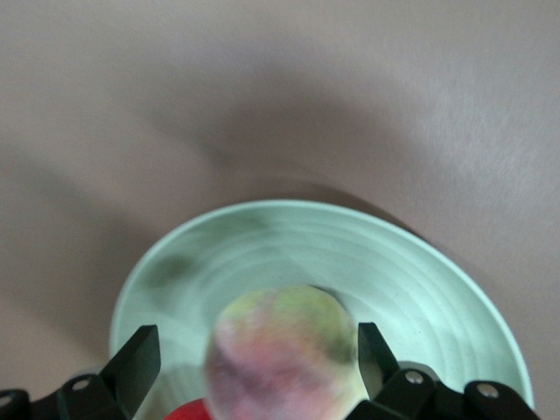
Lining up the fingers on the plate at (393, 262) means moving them 6.9 cm to the right and 3.2 cm up.
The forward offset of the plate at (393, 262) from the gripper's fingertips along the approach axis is 1.5 cm.
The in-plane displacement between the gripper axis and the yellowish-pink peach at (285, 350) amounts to 1.2 cm to the right and 0.3 cm down.
